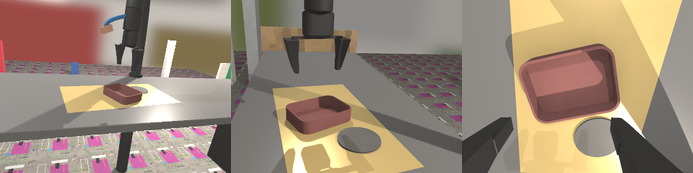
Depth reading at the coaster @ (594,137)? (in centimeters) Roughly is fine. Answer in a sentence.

The camera sees the coaster @ (594,137) at a depth of 31 cm.

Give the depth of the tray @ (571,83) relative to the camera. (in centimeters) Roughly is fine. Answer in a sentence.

The z-distance from the camera to the tray @ (571,83) is 27 cm.

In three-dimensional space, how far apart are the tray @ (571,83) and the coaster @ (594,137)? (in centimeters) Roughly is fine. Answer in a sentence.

The tray @ (571,83) and the coaster @ (594,137) sit about 13 cm from each other.

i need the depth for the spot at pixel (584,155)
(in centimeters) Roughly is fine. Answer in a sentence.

The spot at pixel (584,155) has a depth from the camera of 34 cm.

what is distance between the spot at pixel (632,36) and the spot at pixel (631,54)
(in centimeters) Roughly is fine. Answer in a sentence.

A straight line from the spot at pixel (632,36) to the spot at pixel (631,54) would be 3 cm long.

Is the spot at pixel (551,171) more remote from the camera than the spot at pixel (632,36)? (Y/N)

Y

